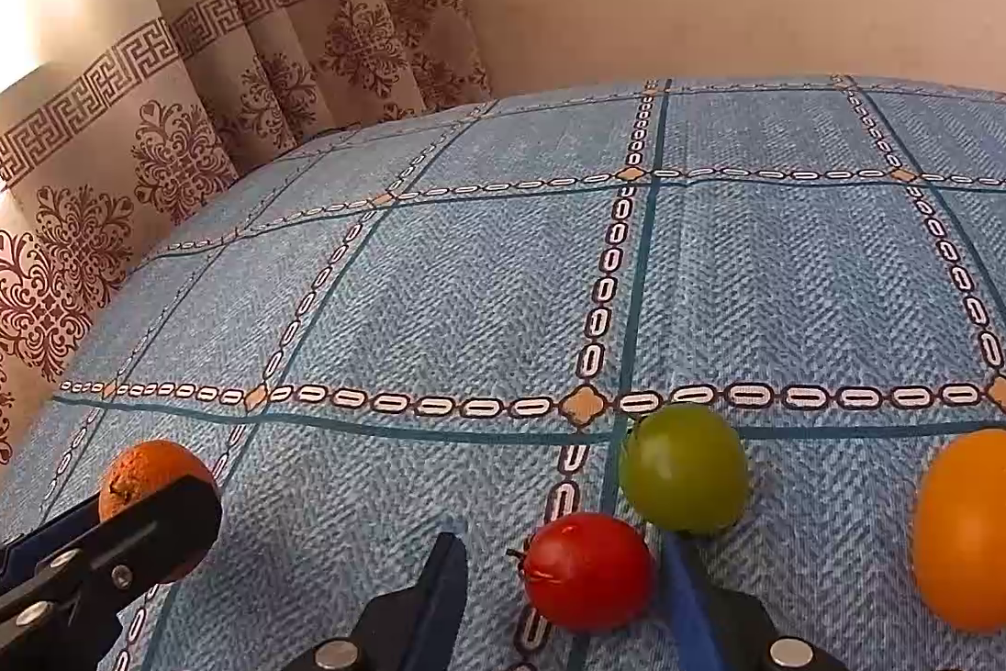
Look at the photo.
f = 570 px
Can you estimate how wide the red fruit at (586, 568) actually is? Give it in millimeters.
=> 27 millimeters
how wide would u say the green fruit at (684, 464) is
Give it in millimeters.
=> 28 millimeters
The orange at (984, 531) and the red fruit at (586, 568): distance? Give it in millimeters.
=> 80 millimeters
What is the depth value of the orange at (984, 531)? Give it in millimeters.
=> 83 millimeters
